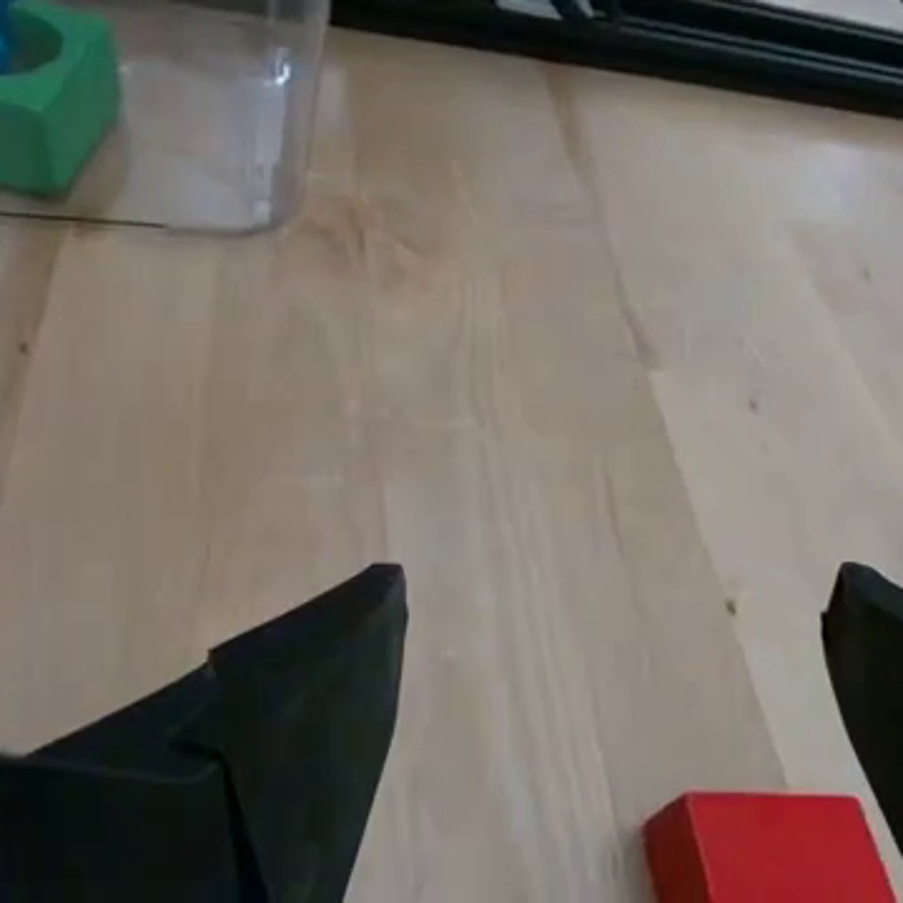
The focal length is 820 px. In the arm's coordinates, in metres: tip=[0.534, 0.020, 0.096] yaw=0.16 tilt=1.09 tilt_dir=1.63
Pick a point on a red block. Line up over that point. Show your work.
Red block: pixel (771, 849)
Spot straight below the gripper: (513, 823)
Gap right in the picture: about 0.054 m
Gap up in the picture: about -0.007 m
Picture right, in the arm's axes = (cos(yaw), sin(yaw)) = (cos(0.16), sin(0.16)) = (0.987, 0.159)
Picture up, in the arm's axes = (-sin(yaw), cos(yaw)) = (-0.159, 0.987)
Move = gap right * picture right + gap up * picture up = 0.054 * (0.987, 0.159) + (-0.007) * (-0.159, 0.987) = (0.054, 0.002) m
Target = tip + move = (0.534, 0.020) + (0.054, 0.002) = (0.588, 0.022) m
Distance to move = sqrt(0.054^2 + 0.002^2) = 0.054 m
Lined up already (within 0.02 m)? 0.054 >= 0.02, so no
